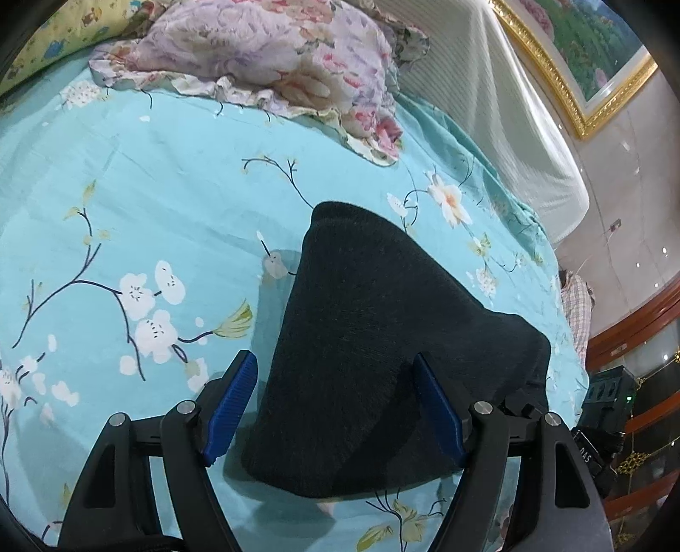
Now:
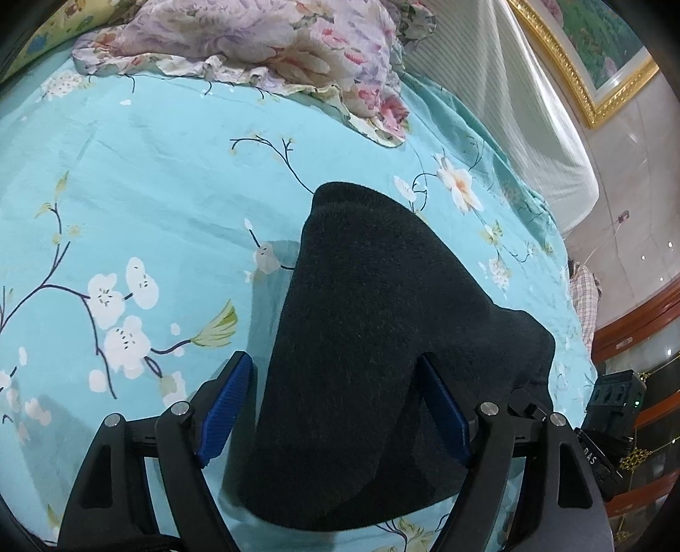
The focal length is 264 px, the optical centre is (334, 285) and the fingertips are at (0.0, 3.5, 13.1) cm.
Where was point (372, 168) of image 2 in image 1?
[368, 186]
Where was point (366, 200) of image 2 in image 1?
[352, 216]
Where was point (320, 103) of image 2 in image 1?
[321, 125]
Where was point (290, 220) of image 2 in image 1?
[293, 233]
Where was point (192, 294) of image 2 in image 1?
[213, 294]
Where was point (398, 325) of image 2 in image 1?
[389, 328]
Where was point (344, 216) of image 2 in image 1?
[333, 230]
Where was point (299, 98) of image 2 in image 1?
[302, 120]
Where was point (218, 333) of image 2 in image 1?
[236, 326]
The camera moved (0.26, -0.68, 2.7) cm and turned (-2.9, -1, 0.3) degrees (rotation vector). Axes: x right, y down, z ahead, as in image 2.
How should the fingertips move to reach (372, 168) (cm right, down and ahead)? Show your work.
Match in image 1: (368, 186)
Lens distortion: small
With the camera's turn undone = (368, 186) rotated by (2.9, 1, -0.3) degrees = (373, 170)
Shift in y = 170 - 168 = 2 px, too small to triangulate
Depth by eye: about 25.3 cm
Right of the camera: about 4.0 cm
Down from the camera: about -12.2 cm
Offset = (right, down, depth) - fingertips = (4.0, -12.2, 25.3) - (0.0, 3.5, 13.1) = (4.0, -15.7, 12.2) cm
Would closing now pinch that exact spot? no
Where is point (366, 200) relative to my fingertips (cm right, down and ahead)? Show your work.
Match in image 1: (352, 216)
Lens distortion: small
With the camera's turn undone = (352, 216) rotated by (2.9, 1, -0.3) degrees = (357, 201)
Shift in x = 357 - 366 = -9 px, too small to triangulate
Depth by eye: about 12.0 cm
Right of the camera: about 1.5 cm
Down from the camera: about -4.1 cm
Offset = (right, down, depth) - fingertips = (1.5, -4.1, 12.0) - (0.0, 3.5, 13.1) = (1.5, -7.6, -1.1) cm
Would closing now pinch that exact spot? no
